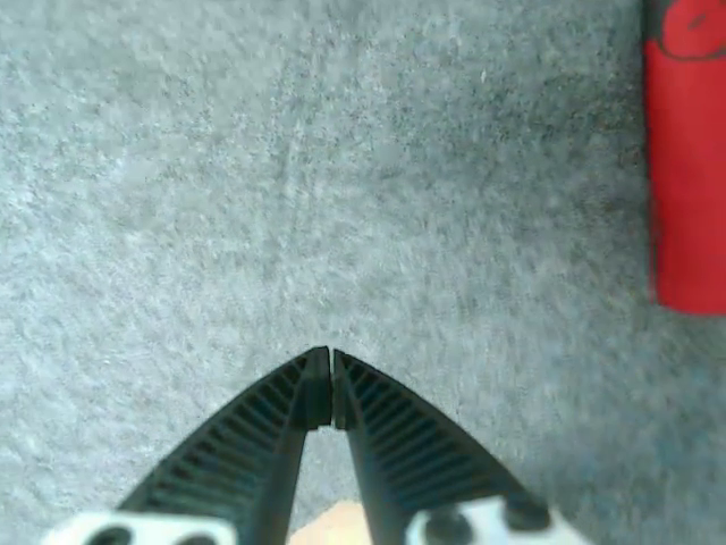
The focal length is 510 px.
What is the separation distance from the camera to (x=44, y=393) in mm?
226

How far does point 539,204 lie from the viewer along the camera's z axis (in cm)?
19.7

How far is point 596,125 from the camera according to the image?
18.9 centimetres

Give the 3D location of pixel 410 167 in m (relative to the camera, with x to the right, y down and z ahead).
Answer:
(0.019, -0.040, 0.196)

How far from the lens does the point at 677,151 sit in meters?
0.178

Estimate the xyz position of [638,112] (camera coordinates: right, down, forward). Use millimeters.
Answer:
(101, -58, 187)

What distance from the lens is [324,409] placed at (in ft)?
0.396

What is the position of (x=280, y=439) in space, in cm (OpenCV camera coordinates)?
(-1.5, 3.2, 9.7)

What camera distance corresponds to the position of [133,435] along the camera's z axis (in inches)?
8.98

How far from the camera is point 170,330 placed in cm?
21.5

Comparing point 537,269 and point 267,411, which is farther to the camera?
point 537,269

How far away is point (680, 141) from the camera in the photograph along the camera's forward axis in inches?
6.94

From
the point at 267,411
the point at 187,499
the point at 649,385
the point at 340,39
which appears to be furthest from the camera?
the point at 649,385

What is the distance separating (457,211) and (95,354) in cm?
16.3

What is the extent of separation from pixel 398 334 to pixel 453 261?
0.037 meters

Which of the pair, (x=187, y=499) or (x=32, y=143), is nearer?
(x=187, y=499)

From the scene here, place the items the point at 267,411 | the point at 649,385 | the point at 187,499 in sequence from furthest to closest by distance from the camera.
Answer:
1. the point at 649,385
2. the point at 267,411
3. the point at 187,499

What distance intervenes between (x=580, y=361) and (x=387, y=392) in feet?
0.422

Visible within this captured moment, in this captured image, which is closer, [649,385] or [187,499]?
[187,499]

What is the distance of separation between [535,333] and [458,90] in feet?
0.328

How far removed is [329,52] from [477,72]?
0.054m

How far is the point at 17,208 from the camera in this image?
0.205m

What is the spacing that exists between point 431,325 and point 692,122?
0.115 m
